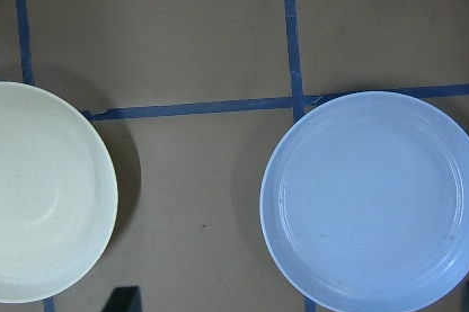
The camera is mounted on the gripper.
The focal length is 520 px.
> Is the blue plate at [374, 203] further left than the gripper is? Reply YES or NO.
NO
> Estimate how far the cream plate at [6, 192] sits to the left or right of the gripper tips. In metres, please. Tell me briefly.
Just about 0.247 m left.
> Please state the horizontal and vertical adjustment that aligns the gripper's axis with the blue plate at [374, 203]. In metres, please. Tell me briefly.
It's 0.091 m right and 0.064 m down.
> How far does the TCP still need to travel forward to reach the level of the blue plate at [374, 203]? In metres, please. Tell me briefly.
0.309 m more.
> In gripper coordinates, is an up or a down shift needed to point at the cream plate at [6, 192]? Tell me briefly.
Move down.
